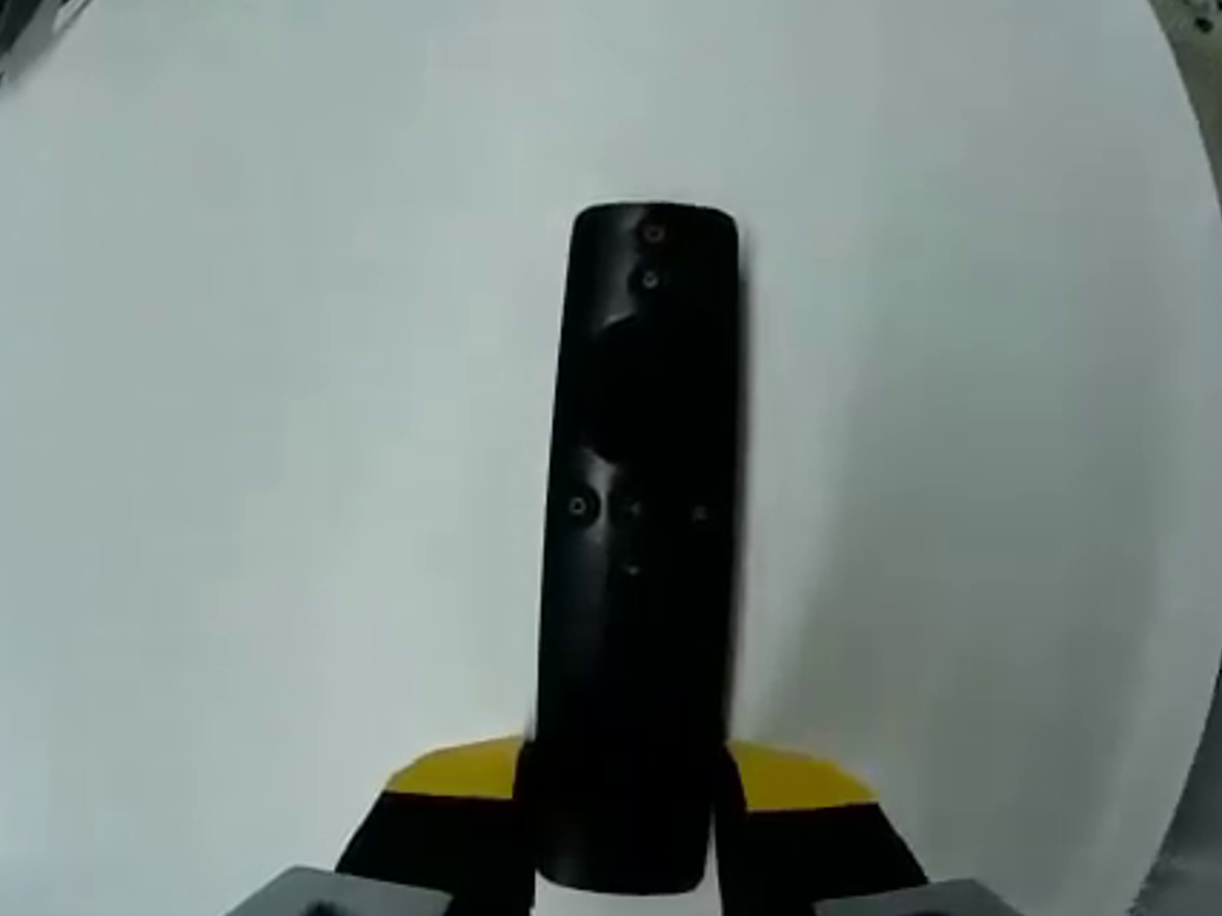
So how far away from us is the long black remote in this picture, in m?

0.110

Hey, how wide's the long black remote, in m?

0.036

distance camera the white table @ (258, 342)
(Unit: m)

0.142

